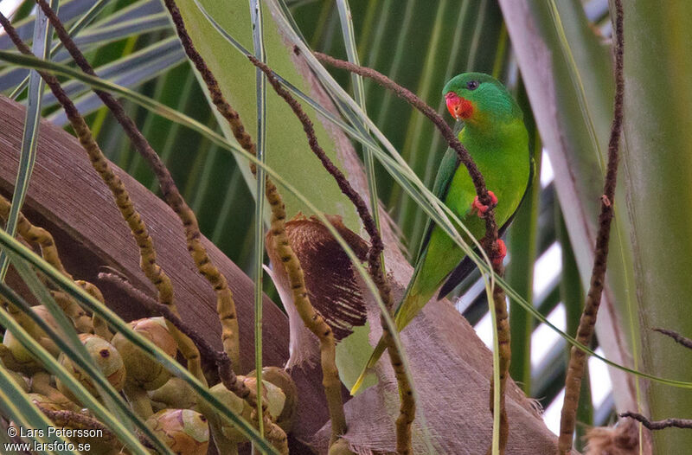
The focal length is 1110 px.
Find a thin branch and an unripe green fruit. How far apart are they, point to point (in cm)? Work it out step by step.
Thin branch: at (204, 351), depth: about 58.3 cm
Unripe green fruit: at (244, 407), depth: about 63.4 cm
Difference across the image: about 4.1 cm
Depth difference = 63.4 - 58.3 = 5.1 cm
Straight-line distance = sqrt(difference across the image^2 + depth difference^2) = sqrt(4.1^2 + 5.1^2) = 6.5 cm
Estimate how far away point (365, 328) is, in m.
0.78
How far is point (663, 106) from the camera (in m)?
0.78
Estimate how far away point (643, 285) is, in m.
0.77
